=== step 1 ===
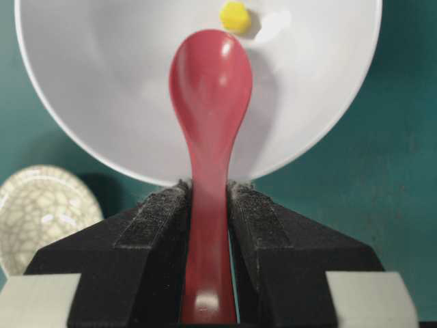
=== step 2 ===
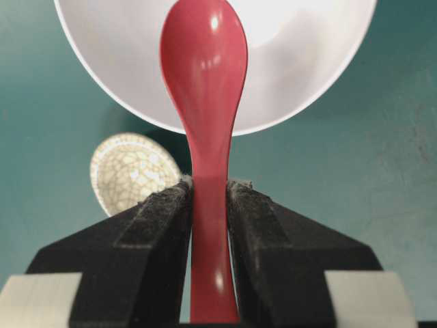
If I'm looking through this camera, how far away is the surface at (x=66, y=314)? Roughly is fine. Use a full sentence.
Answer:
Measured from the camera, the surface at (x=66, y=314) is 7 cm away.
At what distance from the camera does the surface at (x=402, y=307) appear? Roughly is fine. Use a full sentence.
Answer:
Along the camera's viewing axis, the surface at (x=402, y=307) is 7 cm out.
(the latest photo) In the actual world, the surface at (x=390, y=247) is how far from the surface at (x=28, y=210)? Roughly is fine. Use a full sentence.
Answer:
A string stretched from the surface at (x=390, y=247) to the surface at (x=28, y=210) would measure 27 cm.
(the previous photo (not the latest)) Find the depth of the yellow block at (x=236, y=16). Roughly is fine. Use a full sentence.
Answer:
The yellow block at (x=236, y=16) lies at roughly 22 cm from the camera.
